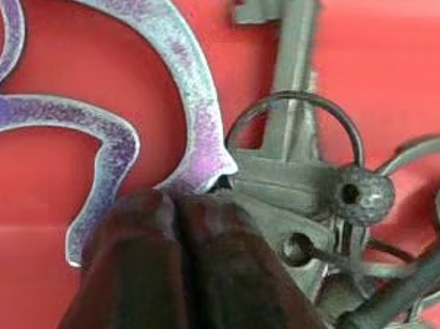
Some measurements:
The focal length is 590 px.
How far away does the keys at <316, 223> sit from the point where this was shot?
It's roughly 10.5cm from the lens.

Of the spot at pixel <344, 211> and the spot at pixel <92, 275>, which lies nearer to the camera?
The spot at pixel <92, 275> is closest.

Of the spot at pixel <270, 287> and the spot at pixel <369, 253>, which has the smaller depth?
The spot at pixel <270, 287> is nearer.

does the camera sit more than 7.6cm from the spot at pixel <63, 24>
Yep

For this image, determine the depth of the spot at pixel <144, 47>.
Its depth is about 10.8cm.

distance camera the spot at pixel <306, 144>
Looks like 10.8cm.

